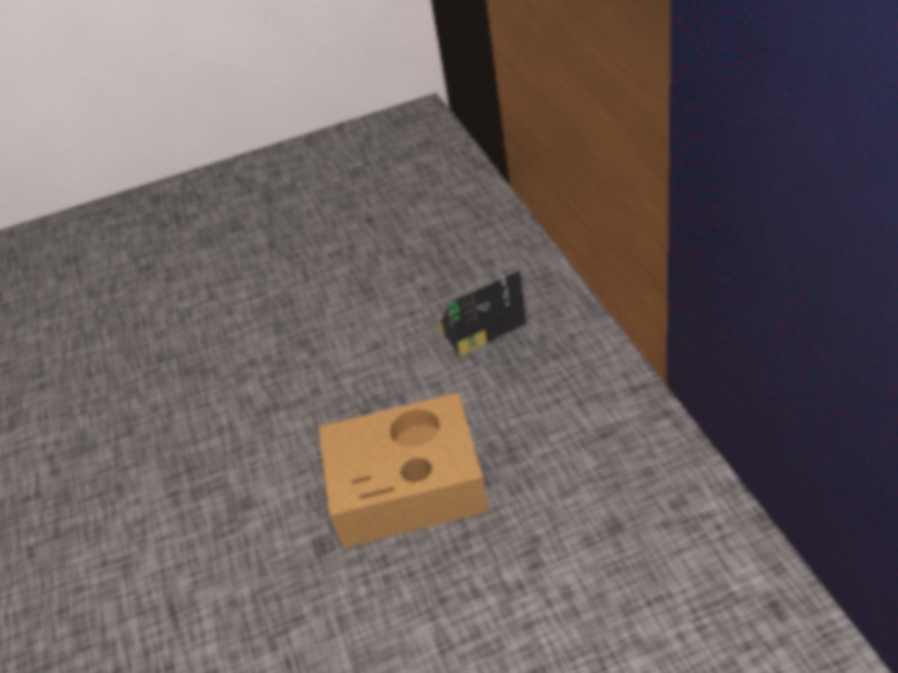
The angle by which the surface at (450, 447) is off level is 0°.
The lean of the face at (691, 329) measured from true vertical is 0°.
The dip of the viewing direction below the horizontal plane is 42°.
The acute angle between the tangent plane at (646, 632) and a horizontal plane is 0°.
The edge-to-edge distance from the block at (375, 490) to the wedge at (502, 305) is 0.08 m.
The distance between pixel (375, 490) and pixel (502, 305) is 0.20 m.
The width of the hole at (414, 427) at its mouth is 0.04 m.
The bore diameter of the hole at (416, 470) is 0.02 m.
